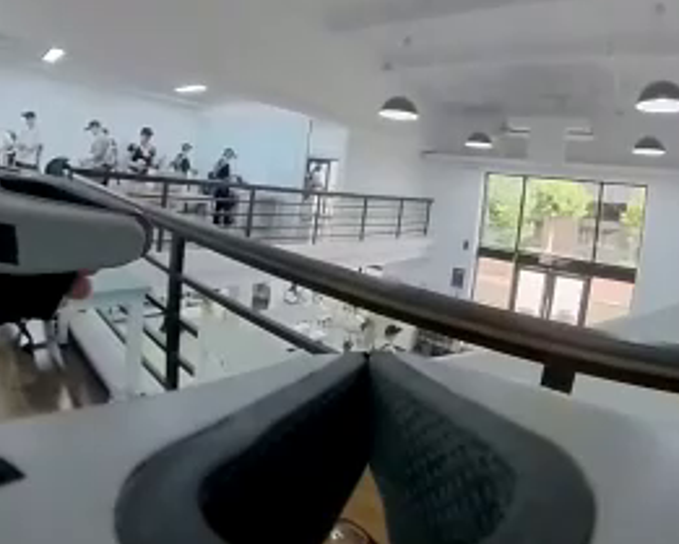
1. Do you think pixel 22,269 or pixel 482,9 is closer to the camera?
Pixel 22,269
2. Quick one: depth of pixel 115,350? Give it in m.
About 2.2 m
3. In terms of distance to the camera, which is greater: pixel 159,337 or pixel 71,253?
Pixel 159,337
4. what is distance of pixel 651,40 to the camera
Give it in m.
About 3.6 m
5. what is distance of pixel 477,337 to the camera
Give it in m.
About 0.8 m
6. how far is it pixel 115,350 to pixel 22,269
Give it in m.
About 2.4 m
